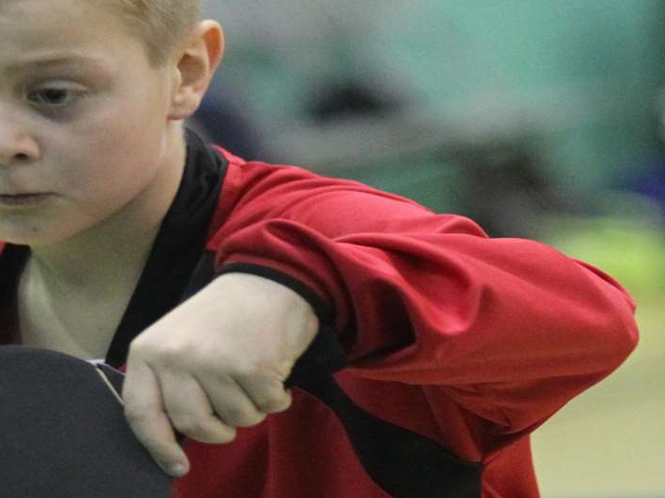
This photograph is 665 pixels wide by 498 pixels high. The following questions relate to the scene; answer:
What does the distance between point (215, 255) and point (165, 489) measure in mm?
485

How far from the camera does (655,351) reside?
65.0ft

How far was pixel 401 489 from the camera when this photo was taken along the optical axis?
3.02m

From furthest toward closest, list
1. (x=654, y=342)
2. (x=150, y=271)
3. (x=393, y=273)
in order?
(x=654, y=342), (x=150, y=271), (x=393, y=273)

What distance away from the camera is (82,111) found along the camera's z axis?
9.37 feet

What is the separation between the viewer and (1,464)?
8.99 feet

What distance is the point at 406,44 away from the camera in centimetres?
2493

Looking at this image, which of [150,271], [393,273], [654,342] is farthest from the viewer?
[654,342]

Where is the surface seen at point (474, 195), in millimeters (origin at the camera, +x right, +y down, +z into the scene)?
(653, -248, 22159)

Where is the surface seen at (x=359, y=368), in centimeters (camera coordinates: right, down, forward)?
(1, 7, 263)

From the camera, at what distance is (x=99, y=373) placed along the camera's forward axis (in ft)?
8.90

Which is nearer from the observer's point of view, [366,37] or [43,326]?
[43,326]

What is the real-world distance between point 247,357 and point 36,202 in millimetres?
480

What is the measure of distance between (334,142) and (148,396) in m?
18.4

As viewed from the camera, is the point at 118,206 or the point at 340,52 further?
the point at 340,52

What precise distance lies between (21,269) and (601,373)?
61 cm

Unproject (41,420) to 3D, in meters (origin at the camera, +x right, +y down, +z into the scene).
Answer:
(-0.17, 0.10, 2.72)

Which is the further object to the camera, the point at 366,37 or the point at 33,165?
the point at 366,37

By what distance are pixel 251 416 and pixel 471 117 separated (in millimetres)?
20999

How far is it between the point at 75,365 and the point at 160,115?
0.99 feet

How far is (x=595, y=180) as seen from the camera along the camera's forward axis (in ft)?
92.8

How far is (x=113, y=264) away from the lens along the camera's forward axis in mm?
3171

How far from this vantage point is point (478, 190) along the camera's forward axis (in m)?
22.3
